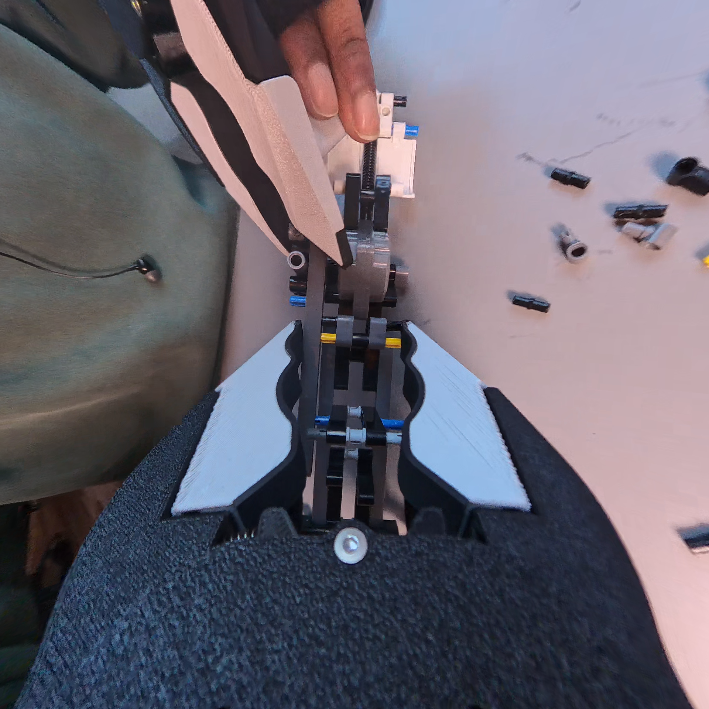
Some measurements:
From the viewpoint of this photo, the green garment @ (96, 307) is 0.224 m away.
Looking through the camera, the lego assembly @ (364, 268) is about 0.135 m away.
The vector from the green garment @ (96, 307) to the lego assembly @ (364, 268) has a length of 0.219 m.
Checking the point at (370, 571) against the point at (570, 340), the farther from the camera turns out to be the point at (570, 340).
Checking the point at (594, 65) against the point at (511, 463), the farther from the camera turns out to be the point at (594, 65).
